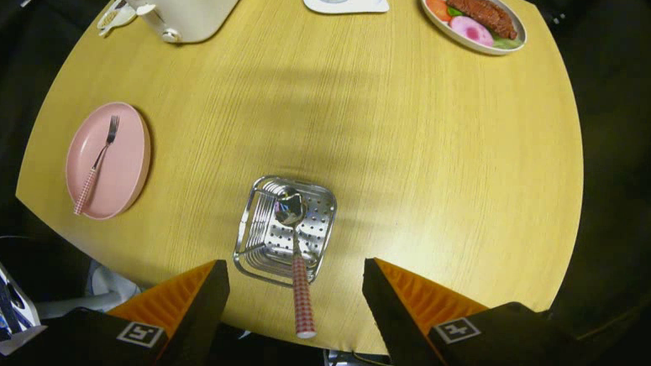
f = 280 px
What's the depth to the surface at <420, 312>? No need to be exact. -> 94 mm
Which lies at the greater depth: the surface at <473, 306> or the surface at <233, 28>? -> the surface at <233, 28>
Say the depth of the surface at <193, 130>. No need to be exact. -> 348 mm
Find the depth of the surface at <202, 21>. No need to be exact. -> 325 mm
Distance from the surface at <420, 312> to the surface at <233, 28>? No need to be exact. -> 500 mm
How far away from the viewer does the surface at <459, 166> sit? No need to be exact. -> 322 mm
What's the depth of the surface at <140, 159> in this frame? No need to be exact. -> 337 mm
